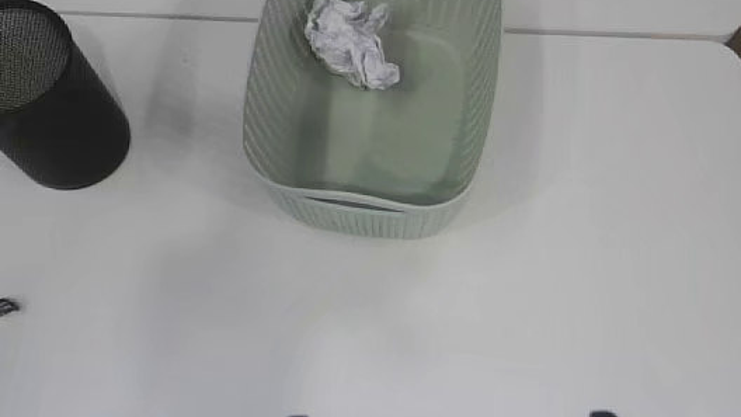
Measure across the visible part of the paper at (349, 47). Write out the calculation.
True span ≈ 5.4 cm
Opposite edges: (337, 74), (367, 10)
Apparent span = √((367 - 337)² + (74 - 10)²) = 71 px
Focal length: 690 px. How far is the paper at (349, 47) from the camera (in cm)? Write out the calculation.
Distance = focal length · true span / apparent span = 690 · 5.4 / 71 = 52.5 cm
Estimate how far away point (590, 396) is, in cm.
48.2
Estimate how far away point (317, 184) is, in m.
0.512
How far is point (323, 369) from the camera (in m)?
0.472
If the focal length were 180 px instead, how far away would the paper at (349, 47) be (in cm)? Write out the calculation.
Distance = focal length · true span / apparent span = 180 · 5.4 / 71 = 13.7 cm
